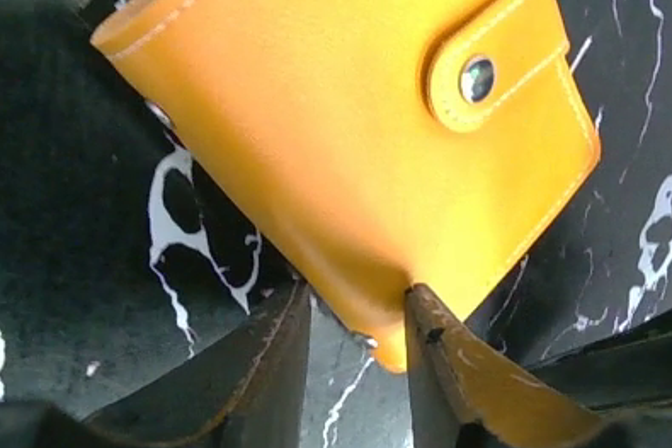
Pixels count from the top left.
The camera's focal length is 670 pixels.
Tell me how far into the scene the orange card holder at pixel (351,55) sits, measured from the camera. Answer in m. Number only.
Answer:
0.121
